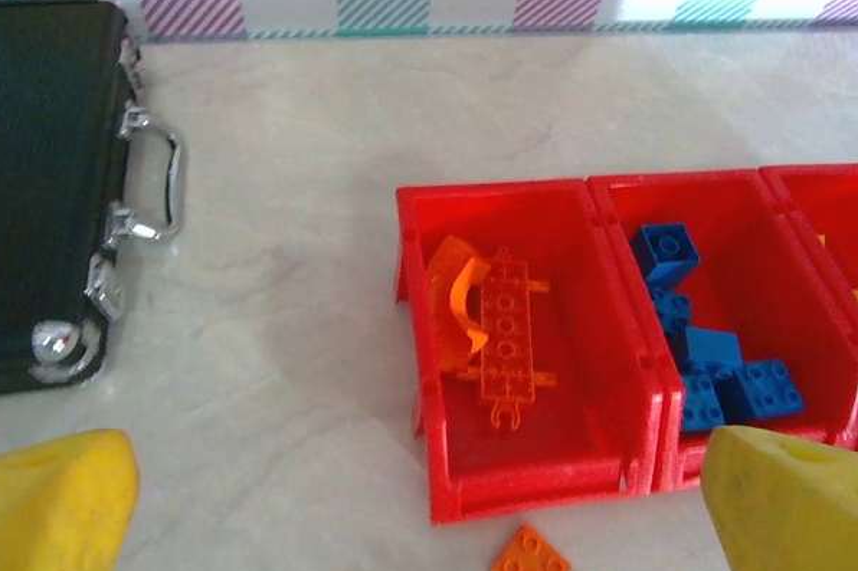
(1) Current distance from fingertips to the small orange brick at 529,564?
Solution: I estimate 25.4 cm.
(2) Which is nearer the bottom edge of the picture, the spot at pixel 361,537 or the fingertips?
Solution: The spot at pixel 361,537 is closer to the bottom edge than the fingertips.
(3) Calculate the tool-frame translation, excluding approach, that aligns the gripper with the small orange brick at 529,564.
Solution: It's 6.1 cm to the right and 21.1 cm down.
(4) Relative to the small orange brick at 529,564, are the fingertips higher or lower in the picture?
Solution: The fingertips are higher in the picture.
